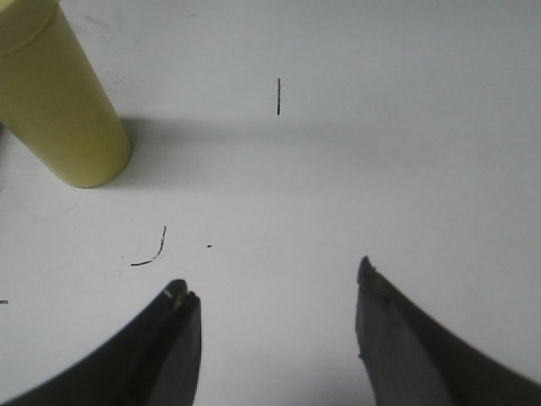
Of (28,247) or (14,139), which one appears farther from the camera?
(14,139)

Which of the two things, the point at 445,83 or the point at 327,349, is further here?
the point at 445,83

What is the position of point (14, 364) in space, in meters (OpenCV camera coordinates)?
(-0.165, 0.112, 0.274)

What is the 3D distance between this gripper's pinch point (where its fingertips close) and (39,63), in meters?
0.178

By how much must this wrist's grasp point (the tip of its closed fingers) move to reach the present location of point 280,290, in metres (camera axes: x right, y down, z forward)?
(0.006, 0.038, 0.183)

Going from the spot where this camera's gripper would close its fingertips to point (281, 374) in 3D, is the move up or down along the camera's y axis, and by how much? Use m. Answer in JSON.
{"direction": "down", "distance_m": 0.088}

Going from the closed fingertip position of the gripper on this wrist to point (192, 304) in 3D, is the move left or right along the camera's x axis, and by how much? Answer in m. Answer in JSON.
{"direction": "left", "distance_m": 0.022}

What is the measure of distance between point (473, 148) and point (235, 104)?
20.5cm

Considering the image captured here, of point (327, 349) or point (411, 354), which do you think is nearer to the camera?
point (411, 354)

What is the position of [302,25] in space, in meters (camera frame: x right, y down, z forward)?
(0.033, -0.161, 0.402)

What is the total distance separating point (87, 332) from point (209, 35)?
0.901 feet

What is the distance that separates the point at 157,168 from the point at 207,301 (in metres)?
0.114

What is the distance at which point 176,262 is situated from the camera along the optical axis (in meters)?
0.305

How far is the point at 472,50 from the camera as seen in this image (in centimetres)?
39.6

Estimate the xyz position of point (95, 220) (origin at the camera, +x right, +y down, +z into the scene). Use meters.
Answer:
(-0.131, 0.020, 0.316)

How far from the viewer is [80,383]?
0.067 meters

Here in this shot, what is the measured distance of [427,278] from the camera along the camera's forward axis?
0.305 meters

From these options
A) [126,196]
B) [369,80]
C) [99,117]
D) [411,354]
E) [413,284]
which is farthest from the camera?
[369,80]

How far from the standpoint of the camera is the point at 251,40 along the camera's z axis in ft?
1.288

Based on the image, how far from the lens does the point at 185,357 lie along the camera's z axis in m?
0.100

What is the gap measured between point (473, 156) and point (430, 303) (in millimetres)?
132

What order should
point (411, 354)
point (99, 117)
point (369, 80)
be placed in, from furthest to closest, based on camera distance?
point (369, 80)
point (99, 117)
point (411, 354)

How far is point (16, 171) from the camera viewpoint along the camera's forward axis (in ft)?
1.083

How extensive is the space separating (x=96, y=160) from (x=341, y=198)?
7.28 inches

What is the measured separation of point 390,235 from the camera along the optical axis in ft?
1.045

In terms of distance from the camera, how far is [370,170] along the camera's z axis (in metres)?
0.341
